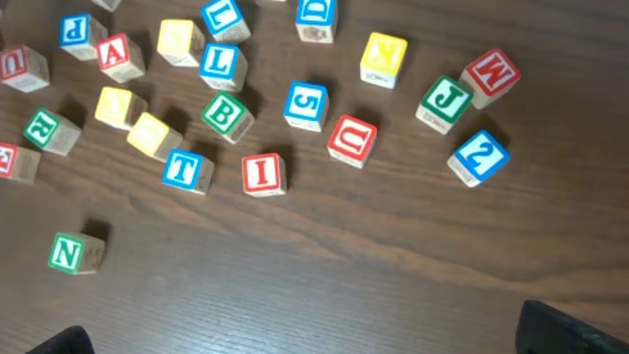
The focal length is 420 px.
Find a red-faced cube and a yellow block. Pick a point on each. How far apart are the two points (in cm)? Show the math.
Red-faced cube: at (264, 166), depth ≈ 33.4 cm
Yellow block: at (385, 54), depth ≈ 32.8 cm
Difference across the image ≈ 13.0 cm
Depth difference = 33.4 - 32.8 = 0.6 cm
Straight-line distance = √(difference across the image² + depth difference²) = √(13.0² + 0.6²) = 13.0 cm
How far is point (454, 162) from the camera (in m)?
0.32
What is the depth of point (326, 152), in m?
0.36
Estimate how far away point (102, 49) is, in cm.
37.4
